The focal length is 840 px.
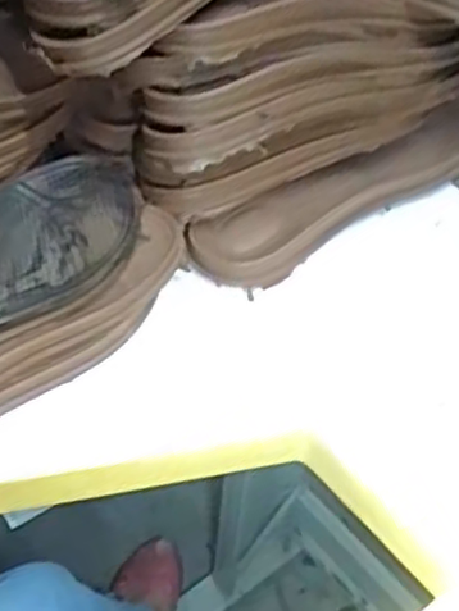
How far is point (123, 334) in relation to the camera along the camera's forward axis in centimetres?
54.3

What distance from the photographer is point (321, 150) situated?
0.619 meters

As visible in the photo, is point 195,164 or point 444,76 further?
point 444,76

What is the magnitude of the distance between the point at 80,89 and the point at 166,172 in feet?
0.325

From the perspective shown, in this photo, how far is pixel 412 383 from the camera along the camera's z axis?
0.593 meters

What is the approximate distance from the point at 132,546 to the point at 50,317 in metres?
0.822

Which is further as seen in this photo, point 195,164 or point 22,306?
point 195,164

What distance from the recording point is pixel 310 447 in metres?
0.521

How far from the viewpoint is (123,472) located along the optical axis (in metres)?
0.497

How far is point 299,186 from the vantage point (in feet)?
2.032

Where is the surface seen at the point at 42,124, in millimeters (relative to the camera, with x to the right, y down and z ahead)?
(-134, -129, 602)

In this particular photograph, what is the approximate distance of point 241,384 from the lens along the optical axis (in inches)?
22.76

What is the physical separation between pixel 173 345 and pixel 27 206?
0.137 meters

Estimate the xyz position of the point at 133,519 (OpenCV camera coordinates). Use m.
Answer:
(-0.143, 0.321, 1.245)

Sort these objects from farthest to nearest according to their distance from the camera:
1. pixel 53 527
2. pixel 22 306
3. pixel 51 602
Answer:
pixel 53 527 → pixel 51 602 → pixel 22 306

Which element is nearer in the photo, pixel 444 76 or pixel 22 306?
pixel 22 306

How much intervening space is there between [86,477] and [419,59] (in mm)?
386

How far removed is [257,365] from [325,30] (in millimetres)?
237

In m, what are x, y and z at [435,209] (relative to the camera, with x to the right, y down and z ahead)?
(0.156, -0.073, 0.644)

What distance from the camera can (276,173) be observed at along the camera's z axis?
1.997 ft

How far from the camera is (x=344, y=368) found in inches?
23.26

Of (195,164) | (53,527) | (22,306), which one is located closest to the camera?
(22,306)

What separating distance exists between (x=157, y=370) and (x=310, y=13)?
0.266 m
